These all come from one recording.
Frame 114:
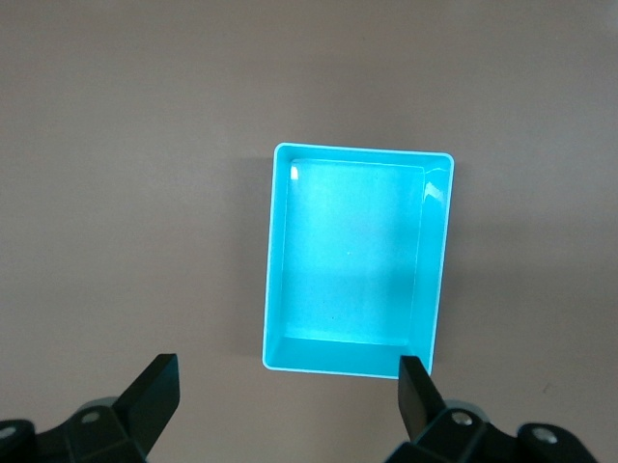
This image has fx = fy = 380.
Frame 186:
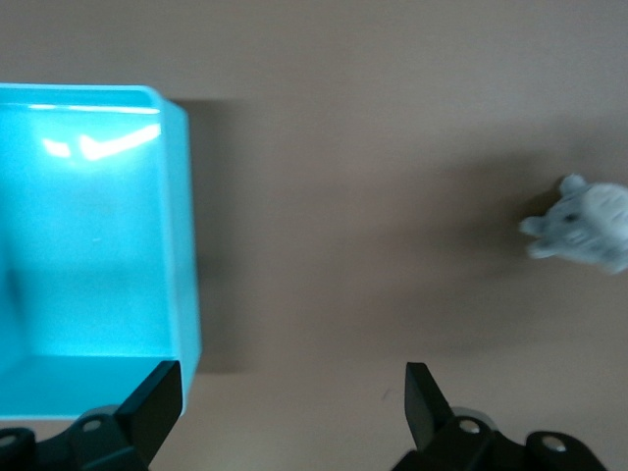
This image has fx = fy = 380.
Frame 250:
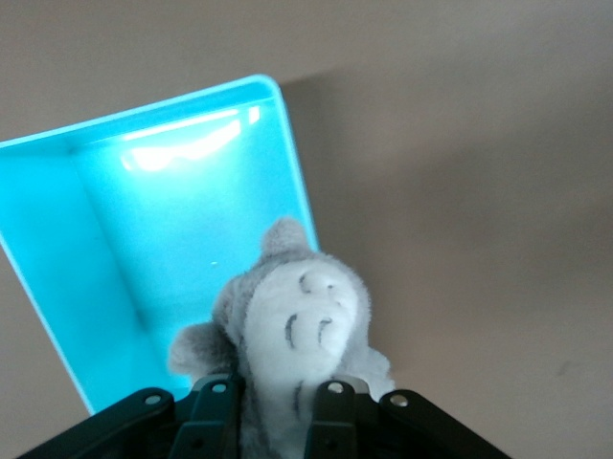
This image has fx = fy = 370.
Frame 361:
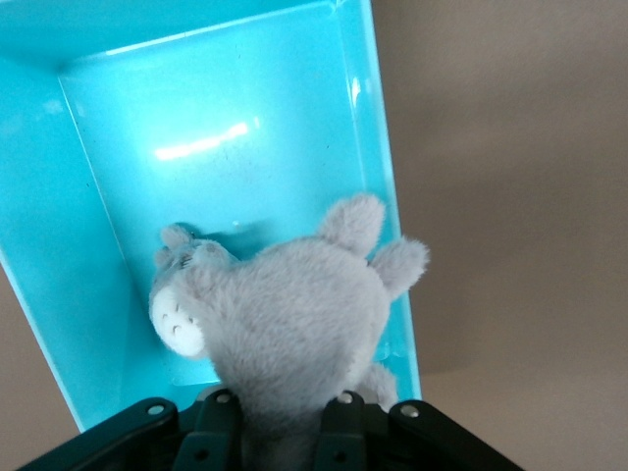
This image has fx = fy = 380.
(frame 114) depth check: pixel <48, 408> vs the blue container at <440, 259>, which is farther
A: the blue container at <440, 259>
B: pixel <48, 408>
B: pixel <48, 408>
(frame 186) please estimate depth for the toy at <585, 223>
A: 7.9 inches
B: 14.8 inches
B: 14.8 inches
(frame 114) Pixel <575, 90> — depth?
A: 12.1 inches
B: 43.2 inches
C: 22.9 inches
C: 22.9 inches
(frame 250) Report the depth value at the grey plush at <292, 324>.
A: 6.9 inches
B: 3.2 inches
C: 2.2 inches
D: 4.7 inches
D: 4.7 inches
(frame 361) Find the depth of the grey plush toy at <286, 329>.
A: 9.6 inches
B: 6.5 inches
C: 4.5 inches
C: 4.5 inches
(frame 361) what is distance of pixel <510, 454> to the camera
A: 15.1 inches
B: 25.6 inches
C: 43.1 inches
A: 15.1 inches
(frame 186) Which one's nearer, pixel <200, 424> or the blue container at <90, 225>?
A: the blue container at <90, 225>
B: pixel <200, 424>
A: the blue container at <90, 225>
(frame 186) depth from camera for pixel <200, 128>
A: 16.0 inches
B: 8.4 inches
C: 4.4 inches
A: 16.0 inches
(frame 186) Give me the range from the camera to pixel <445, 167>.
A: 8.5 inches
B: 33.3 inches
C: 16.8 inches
C: 16.8 inches
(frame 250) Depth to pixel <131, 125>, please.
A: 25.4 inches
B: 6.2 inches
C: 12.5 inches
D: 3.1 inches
C: 12.5 inches
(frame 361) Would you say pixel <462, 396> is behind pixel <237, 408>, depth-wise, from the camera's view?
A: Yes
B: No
A: Yes
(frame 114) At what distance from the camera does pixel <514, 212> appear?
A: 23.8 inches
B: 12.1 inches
A: 23.8 inches
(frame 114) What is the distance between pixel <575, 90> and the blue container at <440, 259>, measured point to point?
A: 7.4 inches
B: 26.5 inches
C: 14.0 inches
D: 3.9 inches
C: 14.0 inches
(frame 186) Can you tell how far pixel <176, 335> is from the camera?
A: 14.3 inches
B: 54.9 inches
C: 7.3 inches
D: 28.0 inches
A: 14.3 inches
